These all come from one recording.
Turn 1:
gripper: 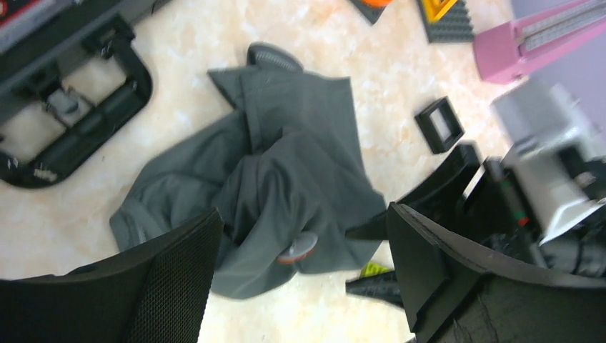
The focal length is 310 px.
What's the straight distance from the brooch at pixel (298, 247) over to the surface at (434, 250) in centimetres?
17.7 cm
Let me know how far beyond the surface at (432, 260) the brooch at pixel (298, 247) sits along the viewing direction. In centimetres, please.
16.2 cm
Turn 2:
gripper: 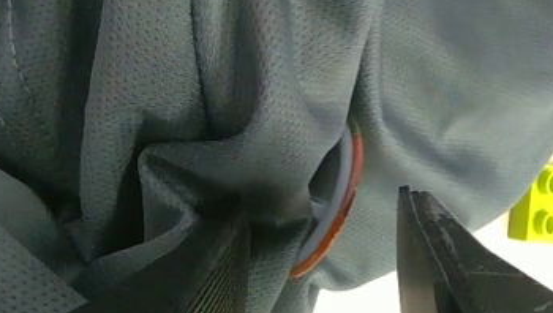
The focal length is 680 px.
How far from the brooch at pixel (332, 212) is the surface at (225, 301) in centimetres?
4.8 cm
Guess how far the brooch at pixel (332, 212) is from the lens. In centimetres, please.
14.2 cm
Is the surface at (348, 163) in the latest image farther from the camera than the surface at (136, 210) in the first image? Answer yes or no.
no
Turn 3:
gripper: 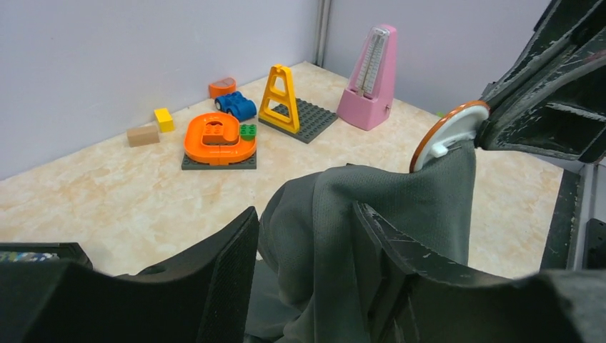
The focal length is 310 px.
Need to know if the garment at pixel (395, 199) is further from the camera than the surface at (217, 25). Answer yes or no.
no
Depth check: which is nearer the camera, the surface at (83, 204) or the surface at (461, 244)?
the surface at (461, 244)
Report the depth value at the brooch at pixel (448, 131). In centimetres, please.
12.3 cm
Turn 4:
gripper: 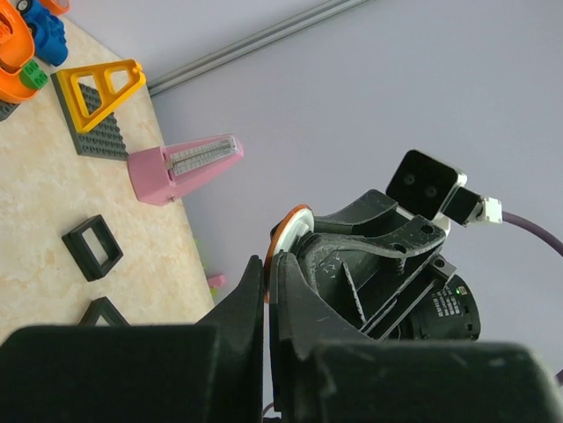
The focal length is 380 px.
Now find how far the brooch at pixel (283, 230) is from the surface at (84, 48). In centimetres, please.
71.0 cm
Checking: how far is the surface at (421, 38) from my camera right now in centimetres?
86.7 cm
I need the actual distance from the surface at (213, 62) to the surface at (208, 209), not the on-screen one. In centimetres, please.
36.0 cm
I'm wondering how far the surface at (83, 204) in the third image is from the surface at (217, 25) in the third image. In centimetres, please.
43.5 cm
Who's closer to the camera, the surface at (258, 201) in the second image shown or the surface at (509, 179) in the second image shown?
the surface at (258, 201) in the second image shown
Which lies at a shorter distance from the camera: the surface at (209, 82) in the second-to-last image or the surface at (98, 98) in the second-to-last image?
the surface at (98, 98) in the second-to-last image
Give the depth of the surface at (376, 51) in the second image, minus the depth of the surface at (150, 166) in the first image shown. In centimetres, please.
-10.8 cm
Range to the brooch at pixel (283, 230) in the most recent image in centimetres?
15.7 cm
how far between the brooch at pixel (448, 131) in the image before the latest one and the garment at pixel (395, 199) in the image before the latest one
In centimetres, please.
3.5 cm
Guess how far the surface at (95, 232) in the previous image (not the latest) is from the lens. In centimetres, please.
42.6 cm
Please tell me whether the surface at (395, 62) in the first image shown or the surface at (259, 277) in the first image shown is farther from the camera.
the surface at (395, 62) in the first image shown
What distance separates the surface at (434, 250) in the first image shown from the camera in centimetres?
10.1 cm
